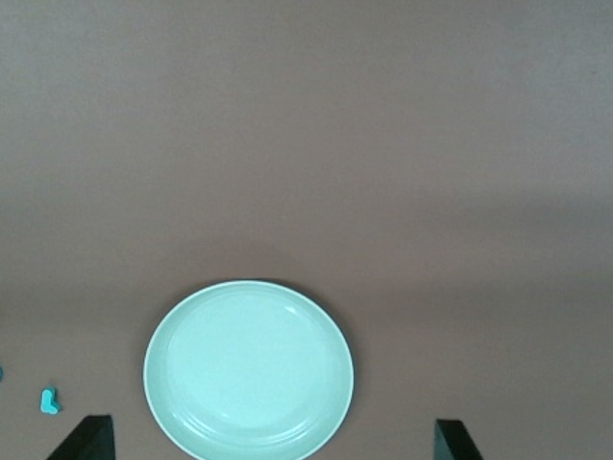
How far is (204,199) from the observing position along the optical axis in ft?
1.64

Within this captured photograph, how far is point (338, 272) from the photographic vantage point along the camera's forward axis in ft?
1.69

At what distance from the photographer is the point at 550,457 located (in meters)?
0.56

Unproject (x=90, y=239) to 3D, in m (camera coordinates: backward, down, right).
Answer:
(-0.507, 0.009, -0.201)

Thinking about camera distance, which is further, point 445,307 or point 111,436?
point 445,307

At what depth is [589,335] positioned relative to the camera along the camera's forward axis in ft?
1.73

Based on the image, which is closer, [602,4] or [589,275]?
[602,4]

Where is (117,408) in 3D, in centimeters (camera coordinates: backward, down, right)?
(-54.5, 18.0, -19.0)

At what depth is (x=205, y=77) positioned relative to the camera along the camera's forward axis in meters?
0.48

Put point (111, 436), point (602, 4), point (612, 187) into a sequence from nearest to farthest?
point (111, 436) < point (602, 4) < point (612, 187)

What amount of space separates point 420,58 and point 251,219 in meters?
0.21

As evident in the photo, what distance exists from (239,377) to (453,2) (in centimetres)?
39.7

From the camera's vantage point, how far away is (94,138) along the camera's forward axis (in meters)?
0.49

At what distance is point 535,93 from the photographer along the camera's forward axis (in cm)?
47.8

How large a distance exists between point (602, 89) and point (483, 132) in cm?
11.2

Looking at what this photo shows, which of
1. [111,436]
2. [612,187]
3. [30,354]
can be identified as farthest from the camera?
[30,354]

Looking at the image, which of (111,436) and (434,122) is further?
(434,122)

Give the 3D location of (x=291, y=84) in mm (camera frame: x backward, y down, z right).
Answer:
(-477, -127, -13)

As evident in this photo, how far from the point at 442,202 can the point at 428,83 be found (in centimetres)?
10.8

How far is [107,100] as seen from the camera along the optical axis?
47.9cm

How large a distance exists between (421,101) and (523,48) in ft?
0.33

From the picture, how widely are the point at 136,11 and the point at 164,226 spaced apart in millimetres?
188

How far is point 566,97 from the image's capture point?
0.48m
